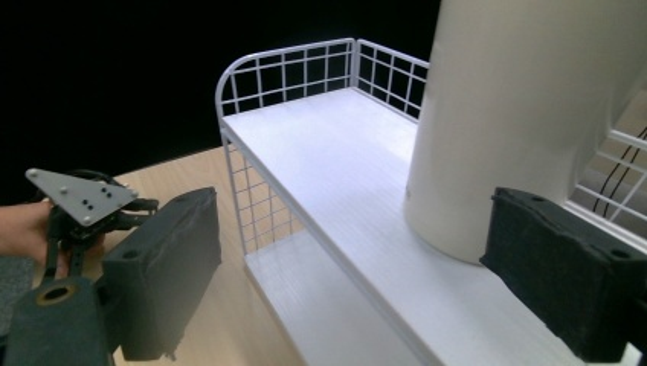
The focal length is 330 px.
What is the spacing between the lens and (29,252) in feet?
1.179

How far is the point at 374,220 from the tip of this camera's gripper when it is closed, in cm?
8.9

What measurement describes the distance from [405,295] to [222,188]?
447 mm

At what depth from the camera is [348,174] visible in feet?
0.767

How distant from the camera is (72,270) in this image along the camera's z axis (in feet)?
1.118

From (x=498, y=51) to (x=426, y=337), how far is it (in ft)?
0.381

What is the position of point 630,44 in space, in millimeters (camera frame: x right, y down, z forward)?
(99, -44, 107)

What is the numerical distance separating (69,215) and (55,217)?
0.014m

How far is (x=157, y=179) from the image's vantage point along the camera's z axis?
568mm

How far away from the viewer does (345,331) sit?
1.099 feet

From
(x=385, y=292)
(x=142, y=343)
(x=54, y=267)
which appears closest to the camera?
(x=142, y=343)

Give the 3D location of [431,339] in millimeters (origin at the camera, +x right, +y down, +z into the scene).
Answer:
(45, 66, 139)

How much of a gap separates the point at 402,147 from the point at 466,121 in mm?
129

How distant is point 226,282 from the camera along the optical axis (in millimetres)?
400

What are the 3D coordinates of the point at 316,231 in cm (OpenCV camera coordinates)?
(-0.4, 2.9, 19.8)

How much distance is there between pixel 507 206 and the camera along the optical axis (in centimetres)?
8.6

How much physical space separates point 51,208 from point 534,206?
466mm

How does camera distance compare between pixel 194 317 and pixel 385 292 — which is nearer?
pixel 385 292

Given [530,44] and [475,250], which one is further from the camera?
[475,250]

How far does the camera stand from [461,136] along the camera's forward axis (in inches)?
5.57

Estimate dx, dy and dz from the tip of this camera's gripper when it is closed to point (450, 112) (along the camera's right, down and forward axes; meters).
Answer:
(0.046, -0.037, 0.029)

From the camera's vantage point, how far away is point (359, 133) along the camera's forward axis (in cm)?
28.4

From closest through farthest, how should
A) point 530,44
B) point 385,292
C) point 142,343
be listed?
point 142,343 < point 530,44 < point 385,292

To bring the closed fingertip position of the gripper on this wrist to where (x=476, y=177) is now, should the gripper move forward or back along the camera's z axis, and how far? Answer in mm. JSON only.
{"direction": "forward", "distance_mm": 33}

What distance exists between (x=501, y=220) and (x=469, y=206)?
0.068 metres

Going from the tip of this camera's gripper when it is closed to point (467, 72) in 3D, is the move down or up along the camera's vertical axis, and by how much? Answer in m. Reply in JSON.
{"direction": "up", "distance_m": 0.050}

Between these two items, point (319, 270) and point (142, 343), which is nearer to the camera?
point (142, 343)
